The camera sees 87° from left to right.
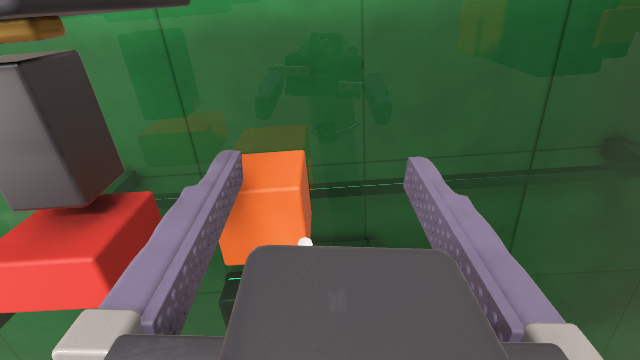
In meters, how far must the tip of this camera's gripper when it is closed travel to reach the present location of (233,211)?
0.05

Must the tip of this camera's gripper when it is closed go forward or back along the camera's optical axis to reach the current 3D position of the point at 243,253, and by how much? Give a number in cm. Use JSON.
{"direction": "forward", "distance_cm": 2.4}

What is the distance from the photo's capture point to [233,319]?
3.9 centimetres

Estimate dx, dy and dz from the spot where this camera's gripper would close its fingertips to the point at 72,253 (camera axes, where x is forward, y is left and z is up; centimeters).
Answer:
(-3.3, 10.1, -3.5)

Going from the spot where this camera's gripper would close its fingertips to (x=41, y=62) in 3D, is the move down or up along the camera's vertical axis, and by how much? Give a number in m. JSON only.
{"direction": "up", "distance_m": 0.038}

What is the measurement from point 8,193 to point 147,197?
53mm

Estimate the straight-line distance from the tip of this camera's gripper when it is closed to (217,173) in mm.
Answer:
53

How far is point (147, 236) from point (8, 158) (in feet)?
0.21

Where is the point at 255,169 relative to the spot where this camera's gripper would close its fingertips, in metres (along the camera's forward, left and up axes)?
(0.026, 0.039, 0.000)

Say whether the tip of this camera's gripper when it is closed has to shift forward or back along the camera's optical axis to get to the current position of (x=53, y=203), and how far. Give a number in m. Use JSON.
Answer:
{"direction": "back", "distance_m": 0.026}

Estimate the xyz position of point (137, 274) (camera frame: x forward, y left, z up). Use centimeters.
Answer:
(8.7, 4.7, -2.4)

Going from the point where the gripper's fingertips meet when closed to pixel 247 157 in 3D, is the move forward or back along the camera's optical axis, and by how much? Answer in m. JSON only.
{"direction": "forward", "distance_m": 0.043}

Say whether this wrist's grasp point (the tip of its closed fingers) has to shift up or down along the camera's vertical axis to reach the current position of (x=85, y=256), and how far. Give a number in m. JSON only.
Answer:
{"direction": "down", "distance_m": 0.036}

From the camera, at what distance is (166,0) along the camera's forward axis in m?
0.11

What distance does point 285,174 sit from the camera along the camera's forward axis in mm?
186

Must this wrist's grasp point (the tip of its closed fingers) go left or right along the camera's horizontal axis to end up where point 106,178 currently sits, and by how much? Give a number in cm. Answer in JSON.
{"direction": "left", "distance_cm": 10.2}

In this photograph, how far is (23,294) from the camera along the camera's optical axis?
0.460 ft

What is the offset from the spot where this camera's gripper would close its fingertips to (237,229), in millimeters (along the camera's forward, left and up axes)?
(16, 47, -33)

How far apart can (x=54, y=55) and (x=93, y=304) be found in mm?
102

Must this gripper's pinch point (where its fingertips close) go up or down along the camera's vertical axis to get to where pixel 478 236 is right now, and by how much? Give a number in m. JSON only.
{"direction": "down", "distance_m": 0.024}
